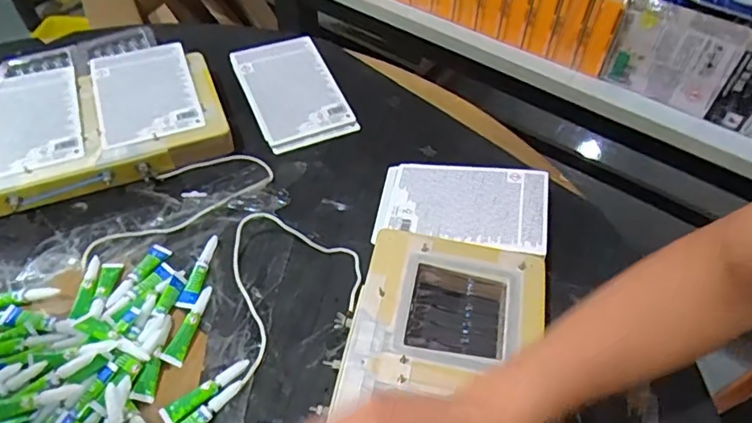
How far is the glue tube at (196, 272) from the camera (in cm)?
55.1
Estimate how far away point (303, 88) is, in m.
0.71
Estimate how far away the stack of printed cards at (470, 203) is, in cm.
59.7
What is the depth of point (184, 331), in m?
0.51
